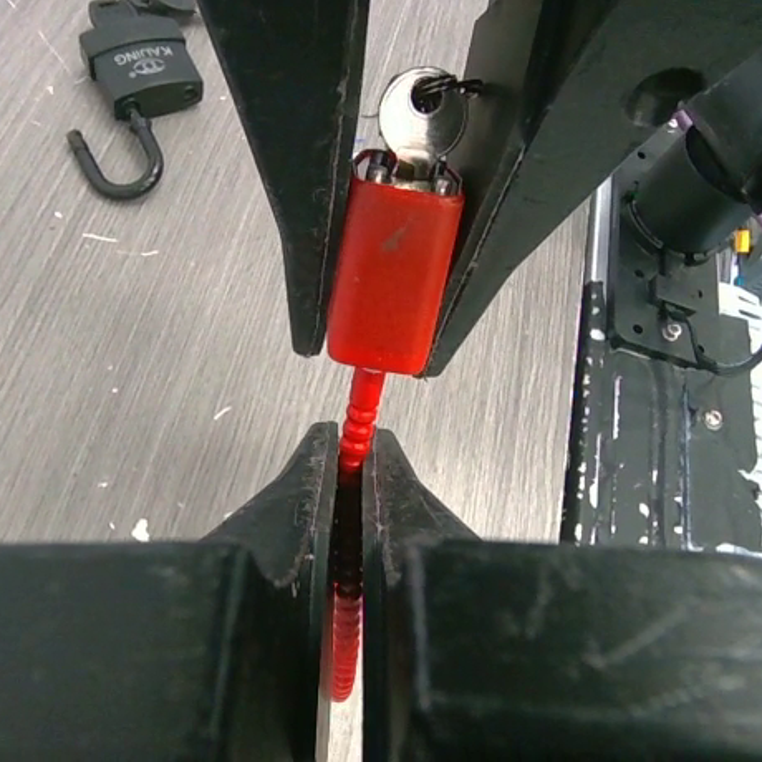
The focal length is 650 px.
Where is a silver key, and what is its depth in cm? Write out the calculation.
Location: (421, 136)
Endpoints: (390, 83), (454, 146)
Size in pixels = √((454 − 390)² + (146 − 83)²) = 90 px
True size ≈ 1.4 cm
Depth = focal length × true size / size in pixels = 650 × 1.4 / 90 = 10.1 cm
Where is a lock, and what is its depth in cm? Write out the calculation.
Location: (133, 48)
Endpoints: (90, 75), (184, 37)
Size in pixels = √((184 − 90)² + (75 − 37)²) = 101 px
True size ≈ 5.8 cm
Depth = focal length × true size / size in pixels = 650 × 5.8 / 101 = 37.3 cm
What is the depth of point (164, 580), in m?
0.034
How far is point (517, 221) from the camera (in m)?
0.096
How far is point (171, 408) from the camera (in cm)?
30.6
